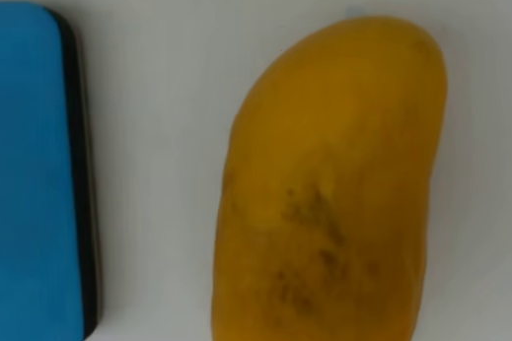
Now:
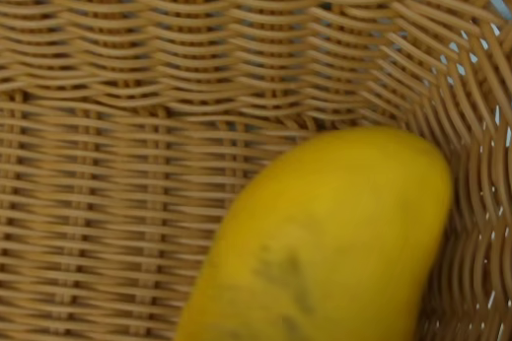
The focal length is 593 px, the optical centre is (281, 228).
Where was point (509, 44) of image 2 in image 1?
out of view
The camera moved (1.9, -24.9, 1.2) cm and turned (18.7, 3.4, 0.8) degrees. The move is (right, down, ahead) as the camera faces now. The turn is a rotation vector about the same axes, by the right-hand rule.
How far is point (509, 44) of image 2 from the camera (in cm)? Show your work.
Match in image 1: out of view, so can't triangulate
Depth by eye ≈ 15.0 cm
